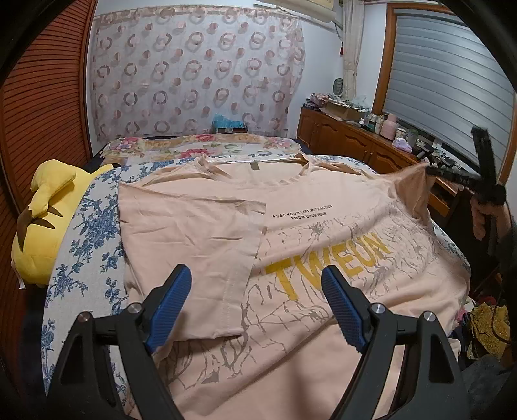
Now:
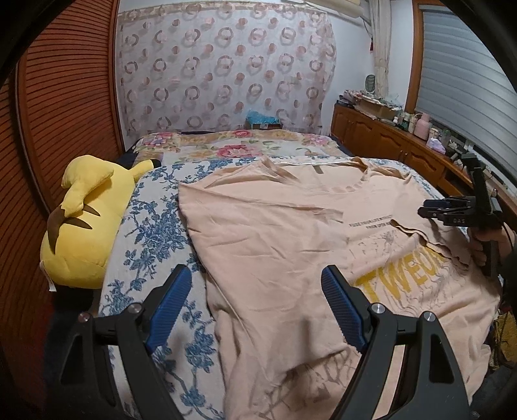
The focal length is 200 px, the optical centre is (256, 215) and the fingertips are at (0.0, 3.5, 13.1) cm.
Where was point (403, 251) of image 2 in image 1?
[331, 240]
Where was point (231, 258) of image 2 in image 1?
[148, 244]
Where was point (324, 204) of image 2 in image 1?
[251, 196]
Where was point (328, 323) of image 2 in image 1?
[224, 306]
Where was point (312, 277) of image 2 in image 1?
[213, 260]
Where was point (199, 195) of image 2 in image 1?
[136, 193]
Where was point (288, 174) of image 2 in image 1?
[220, 171]
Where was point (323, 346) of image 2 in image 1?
[213, 327]
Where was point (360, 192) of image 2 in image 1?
[295, 185]
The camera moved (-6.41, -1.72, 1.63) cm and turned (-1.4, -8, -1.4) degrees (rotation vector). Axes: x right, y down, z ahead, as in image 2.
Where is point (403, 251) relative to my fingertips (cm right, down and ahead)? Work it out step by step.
In image 1: (331, 240)
Lens distortion: too large to triangulate
Depth ~ 19.4 cm
Right of the camera ~ 18.2 cm
Down from the camera ~ 4.5 cm
From the fingertips = (right, down, depth) - fingertips = (18.2, 4.5, 19.4) - (0.0, 3.5, 13.1) = (18.2, 1.0, 6.3) cm
Between the fingers? no
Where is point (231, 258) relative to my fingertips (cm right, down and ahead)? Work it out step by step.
In image 1: (148, 244)
Lens distortion: too large to triangulate
Depth ~ 18.7 cm
Right of the camera = (x - centre x) * depth / focal length = (231 - 256) * 18.7 / 200 = -2.3 cm
Down from the camera = (y - centre y) * depth / focal length = (258 - 215) * 18.7 / 200 = 4.0 cm
From the fingertips = (right, down, depth) - fingertips = (-2.3, 4.0, 18.7) - (0.0, 3.5, 13.1) = (-2.3, 0.5, 5.6) cm
Between the fingers? no
